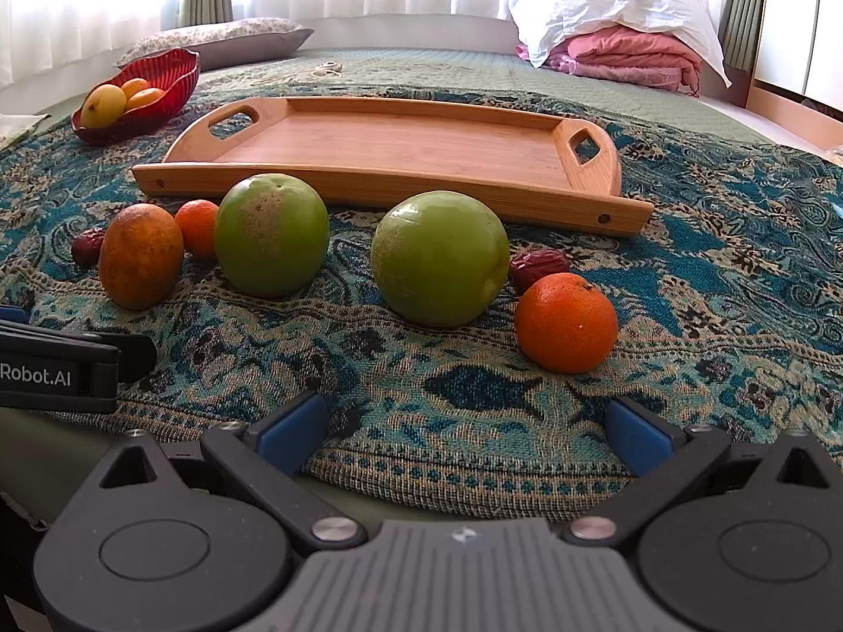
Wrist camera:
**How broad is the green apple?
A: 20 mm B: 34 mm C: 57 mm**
C

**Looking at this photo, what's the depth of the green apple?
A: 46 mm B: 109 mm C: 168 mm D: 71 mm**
C

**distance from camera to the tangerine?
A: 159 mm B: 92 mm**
A

